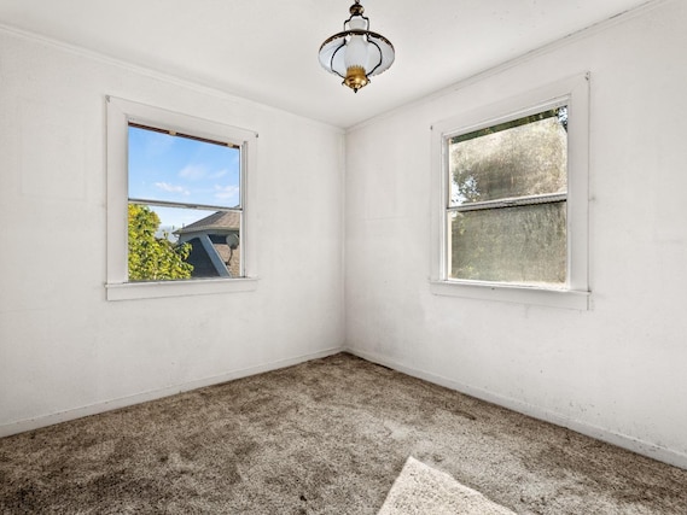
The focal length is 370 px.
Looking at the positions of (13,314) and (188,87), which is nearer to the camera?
(13,314)

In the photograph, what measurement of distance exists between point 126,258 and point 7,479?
56.5 inches

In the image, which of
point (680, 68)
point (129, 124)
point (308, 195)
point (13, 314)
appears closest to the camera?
point (680, 68)

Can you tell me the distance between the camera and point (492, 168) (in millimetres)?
2926

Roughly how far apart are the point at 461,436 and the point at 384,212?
213 cm

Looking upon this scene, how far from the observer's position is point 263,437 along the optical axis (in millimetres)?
2356

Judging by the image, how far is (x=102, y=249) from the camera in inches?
106

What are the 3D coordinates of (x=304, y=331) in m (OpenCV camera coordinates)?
(-0.40, 0.77, 3.91)

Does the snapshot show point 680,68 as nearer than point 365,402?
Yes

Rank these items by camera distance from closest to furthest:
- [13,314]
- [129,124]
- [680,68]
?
[680,68] → [13,314] → [129,124]

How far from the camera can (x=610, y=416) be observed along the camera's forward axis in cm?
229

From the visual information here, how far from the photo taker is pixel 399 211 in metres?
3.61

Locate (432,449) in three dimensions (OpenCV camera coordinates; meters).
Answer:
(0.53, 1.14, 2.21)

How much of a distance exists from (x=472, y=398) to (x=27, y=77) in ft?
12.6

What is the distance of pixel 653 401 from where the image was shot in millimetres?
2126

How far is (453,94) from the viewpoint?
314 centimetres

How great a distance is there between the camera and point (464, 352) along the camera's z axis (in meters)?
3.09

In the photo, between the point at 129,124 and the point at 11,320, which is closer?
the point at 11,320

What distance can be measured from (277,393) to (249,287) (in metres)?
0.99

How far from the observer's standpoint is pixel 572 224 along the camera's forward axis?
2440 mm

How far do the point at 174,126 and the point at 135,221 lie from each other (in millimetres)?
826

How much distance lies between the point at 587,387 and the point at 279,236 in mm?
2768

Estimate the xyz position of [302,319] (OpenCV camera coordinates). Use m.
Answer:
(-0.43, 0.64, 3.90)
